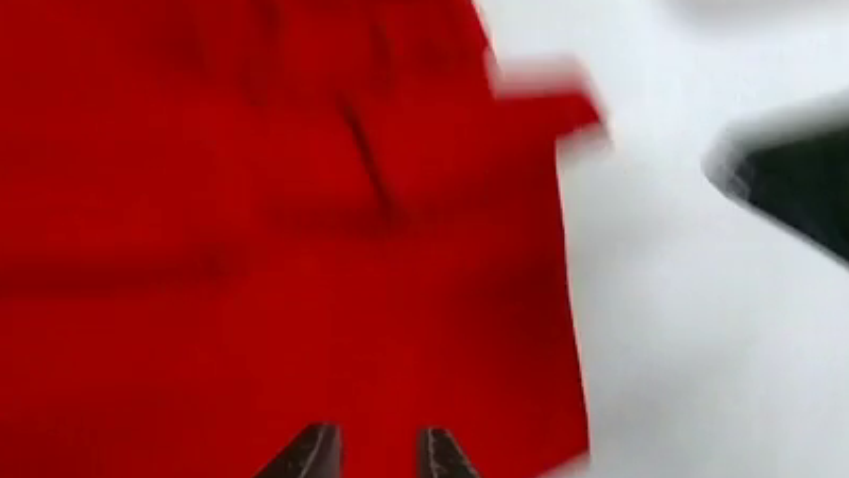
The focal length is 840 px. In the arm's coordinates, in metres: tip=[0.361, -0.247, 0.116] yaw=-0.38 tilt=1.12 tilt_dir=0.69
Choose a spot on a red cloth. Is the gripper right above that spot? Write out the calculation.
Red cloth: at (177, 185)
Going straight down, the gripper lands at: (115, 422)
Error right in the image ~ 0.015 m
Error up in the image ~ 0.066 m
Image right, in the arm's axes = (cos(yaw), sin(yaw)) = (cos(-0.38), sin(-0.38)) = (0.929, -0.371)
Image up, in the arm's axes = (-sin(yaw), cos(yaw)) = (0.371, 0.929)
Move = error right * image right + error up * image up = 0.015 * (0.929, -0.371) + 0.066 * (0.371, 0.929) = (0.038, 0.056) m
Target = tip + move = (0.361, -0.247) + (0.038, 0.056) = (0.399, -0.191) m
Distance to move = sqrt(0.038**2 + 0.056**2) = 0.068 m
Lined up (within 0.02 m)? 0.068 >= 0.02, so no
